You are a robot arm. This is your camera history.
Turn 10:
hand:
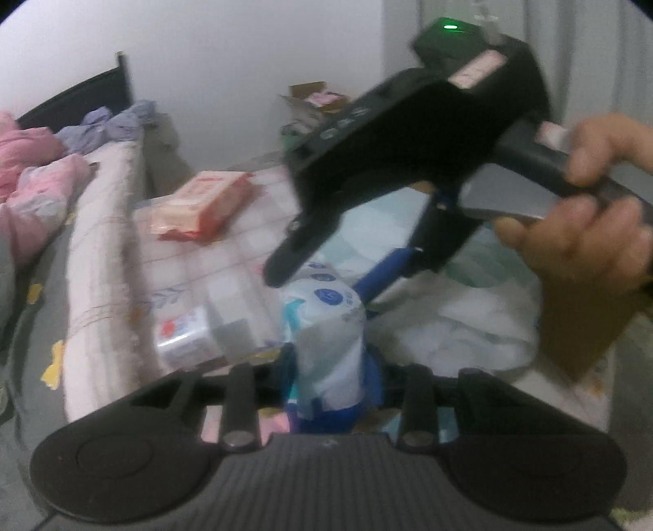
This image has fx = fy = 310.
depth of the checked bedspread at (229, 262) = 395 millimeters.
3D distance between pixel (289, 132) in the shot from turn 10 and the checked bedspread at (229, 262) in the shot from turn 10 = 1566 millimeters.
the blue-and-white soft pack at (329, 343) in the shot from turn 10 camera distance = 125 millimeters.
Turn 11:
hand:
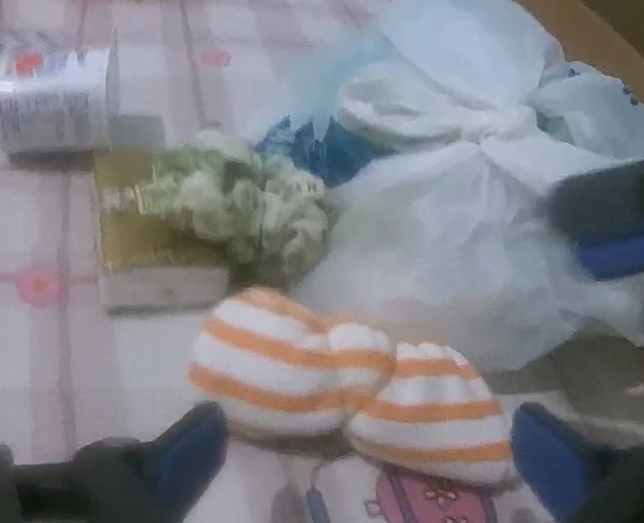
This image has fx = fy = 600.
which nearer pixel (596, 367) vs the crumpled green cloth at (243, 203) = The crumpled green cloth at (243, 203).
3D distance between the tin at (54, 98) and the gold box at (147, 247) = 93 millimeters.
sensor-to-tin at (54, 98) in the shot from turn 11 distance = 254 millimeters.
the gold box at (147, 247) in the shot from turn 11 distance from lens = 230 millimeters.
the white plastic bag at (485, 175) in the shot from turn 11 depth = 236 millimeters.
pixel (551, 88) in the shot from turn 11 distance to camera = 259 millimeters.
